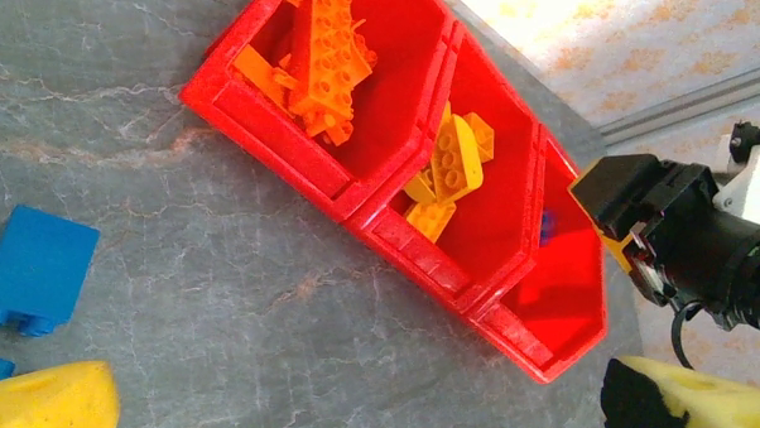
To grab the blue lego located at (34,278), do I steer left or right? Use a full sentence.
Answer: Relative to the end effector, the blue lego located at (34,278) falls on the left.
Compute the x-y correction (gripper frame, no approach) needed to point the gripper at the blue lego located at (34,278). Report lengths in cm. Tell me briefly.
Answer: Move 12.1 cm left and 3.5 cm down.
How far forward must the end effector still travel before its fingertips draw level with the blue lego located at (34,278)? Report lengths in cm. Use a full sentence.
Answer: The along-axis distance from the fingertips to the blue lego located at (34,278) works out to 8.3 cm.
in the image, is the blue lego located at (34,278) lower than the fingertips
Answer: No.
